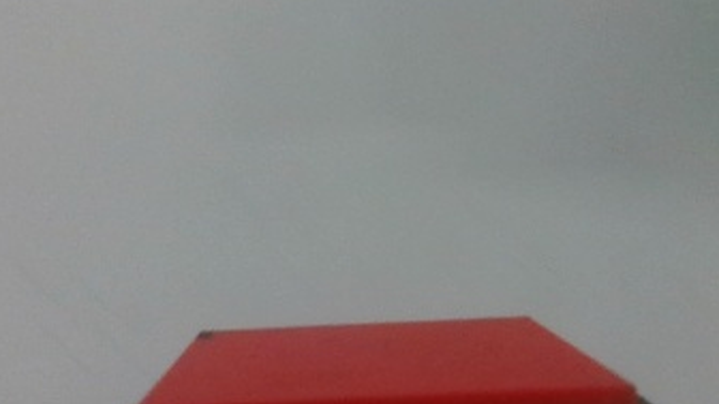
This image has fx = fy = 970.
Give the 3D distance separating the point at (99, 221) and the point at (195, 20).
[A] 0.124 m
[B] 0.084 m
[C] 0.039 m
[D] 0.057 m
D
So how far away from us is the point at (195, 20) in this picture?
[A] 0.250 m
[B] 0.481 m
A
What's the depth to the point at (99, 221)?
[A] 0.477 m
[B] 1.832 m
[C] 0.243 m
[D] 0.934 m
C
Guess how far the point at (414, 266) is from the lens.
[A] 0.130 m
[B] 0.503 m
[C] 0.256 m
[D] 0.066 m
C
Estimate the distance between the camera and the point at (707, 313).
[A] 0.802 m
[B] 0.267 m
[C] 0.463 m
B
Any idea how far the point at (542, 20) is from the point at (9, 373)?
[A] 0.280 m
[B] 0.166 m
B
